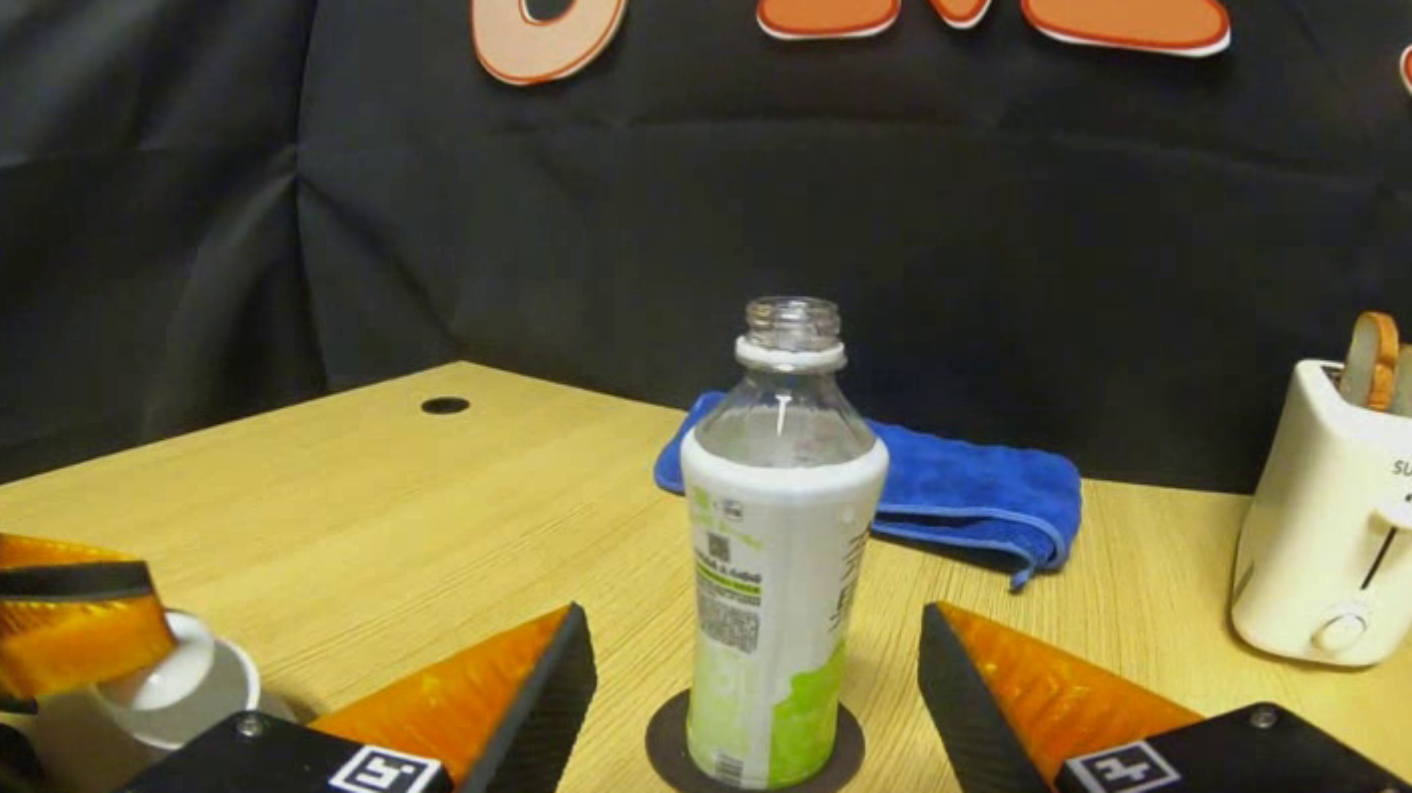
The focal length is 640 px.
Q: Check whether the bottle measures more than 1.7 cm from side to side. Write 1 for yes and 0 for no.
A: 1
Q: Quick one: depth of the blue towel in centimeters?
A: around 36.4 cm
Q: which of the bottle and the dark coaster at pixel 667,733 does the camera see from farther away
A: the dark coaster
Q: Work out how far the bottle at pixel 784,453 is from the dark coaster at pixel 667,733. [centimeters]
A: around 16.7 cm
